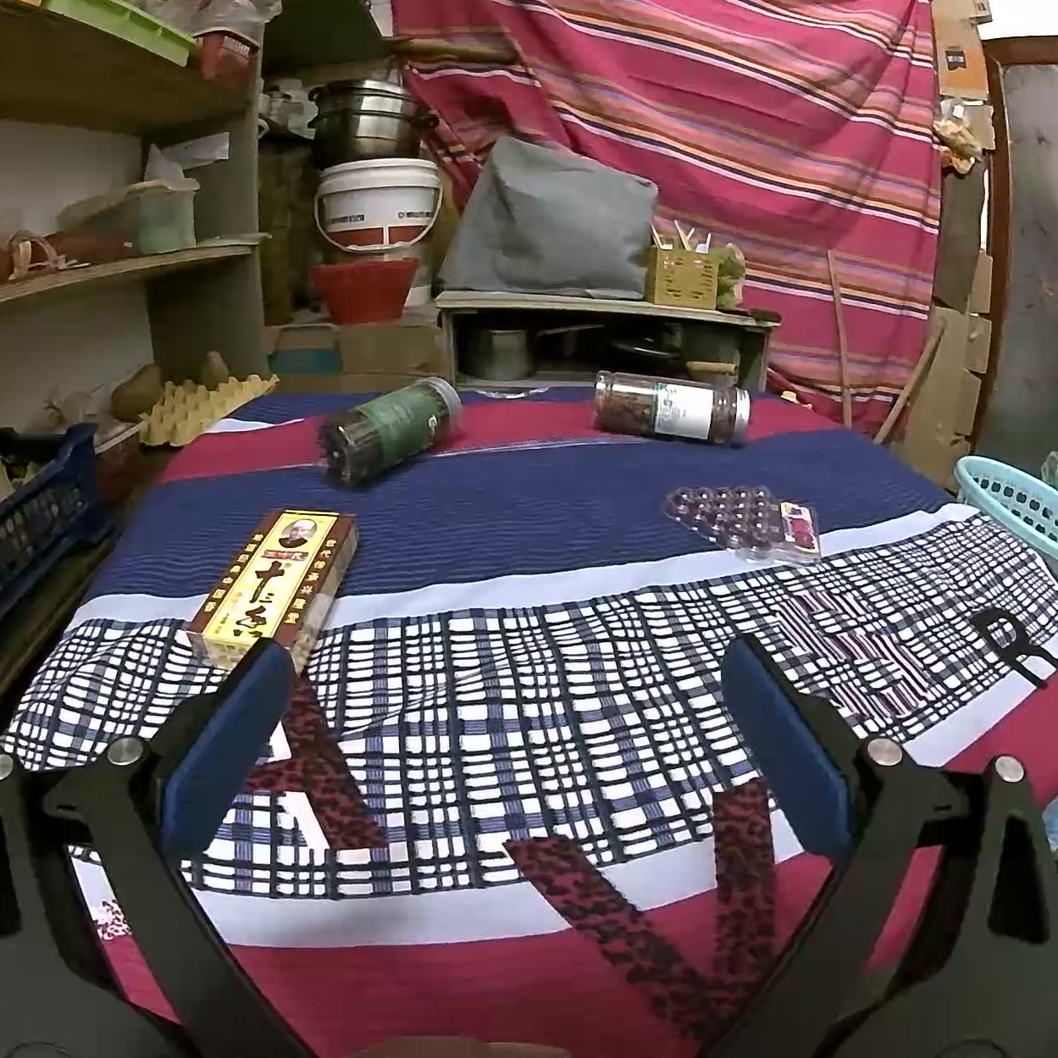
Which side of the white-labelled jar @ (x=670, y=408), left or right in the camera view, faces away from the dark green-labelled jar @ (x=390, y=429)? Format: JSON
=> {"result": "right"}
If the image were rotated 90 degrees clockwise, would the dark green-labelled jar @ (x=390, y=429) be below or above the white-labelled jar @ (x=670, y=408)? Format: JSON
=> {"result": "above"}
